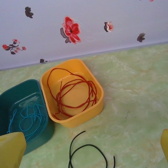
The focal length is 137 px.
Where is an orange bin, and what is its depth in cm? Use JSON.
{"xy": [82, 117], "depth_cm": 36.1}
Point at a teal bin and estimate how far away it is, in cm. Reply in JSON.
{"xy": [15, 89], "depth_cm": 49.1}
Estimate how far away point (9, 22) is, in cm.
56.4
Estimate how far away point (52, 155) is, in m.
0.357
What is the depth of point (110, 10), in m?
0.504
